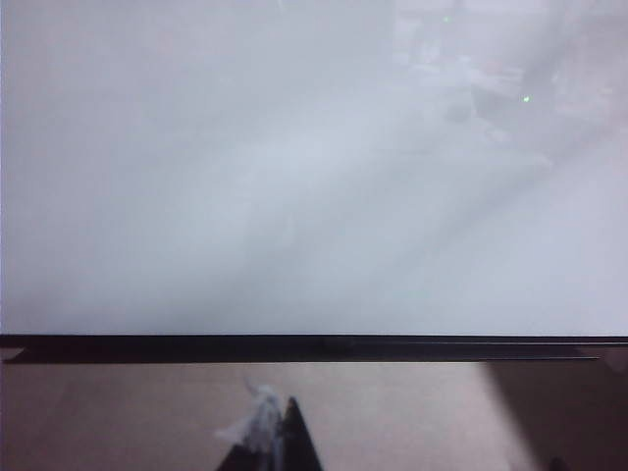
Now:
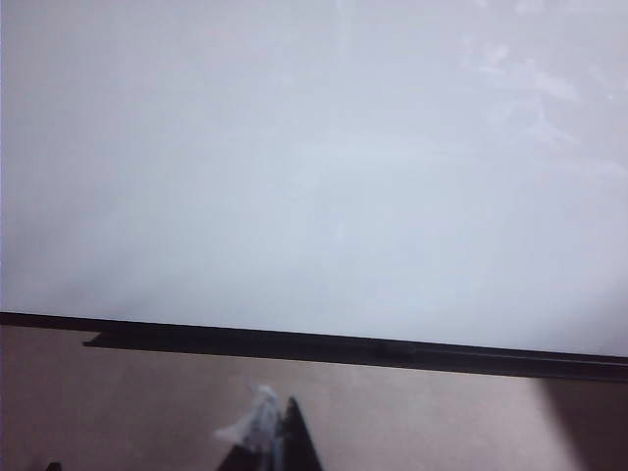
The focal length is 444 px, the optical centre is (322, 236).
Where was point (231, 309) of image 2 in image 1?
[166, 315]
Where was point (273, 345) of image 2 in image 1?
[212, 349]
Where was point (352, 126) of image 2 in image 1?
[280, 124]
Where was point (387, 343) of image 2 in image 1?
[328, 339]
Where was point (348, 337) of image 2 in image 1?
[289, 335]
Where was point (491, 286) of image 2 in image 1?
[423, 276]
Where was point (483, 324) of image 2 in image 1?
[418, 313]
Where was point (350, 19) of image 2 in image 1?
[271, 16]
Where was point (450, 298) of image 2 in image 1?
[386, 290]
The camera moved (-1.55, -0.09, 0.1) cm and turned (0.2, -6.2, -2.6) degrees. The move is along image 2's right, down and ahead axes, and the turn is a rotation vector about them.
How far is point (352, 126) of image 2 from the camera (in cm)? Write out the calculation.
Match in image 1: (280, 124)
Lens distortion: small
Without the rotation = (280, 124) rotated by (-0.2, 6.2, 2.6) degrees = (333, 125)
Disparity in x = 333 − 352 = -19 px
Pixels from centre = 333 − 322 = 11 px
Depth = (focal length × move right − pixels from centre × move ahead) / disparity = (444 × (-1.55) − 11 × 0.1) / (-19) = (-688.2 − 1.1) / (-19) = -689.3 / (-19) = 36.3 cm
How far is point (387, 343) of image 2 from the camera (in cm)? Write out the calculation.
Match in image 1: (328, 339)
Lens distortion: small
Without the rotation = (328, 339) rotated by (-0.2, 6.2, 2.6) degrees = (372, 343)
Disparity in x = 372 − 387 = -15 px
Pixels from centre = 372 − 322 = 50 px
Depth = (focal length × move right − pixels from centre × move ahead) / disparity = (444 × (-1.55) − 50 × 0.1) / (-15) = (-688.2 − 5) / (-15) = -693.2 / (-15) = 46.2 cm
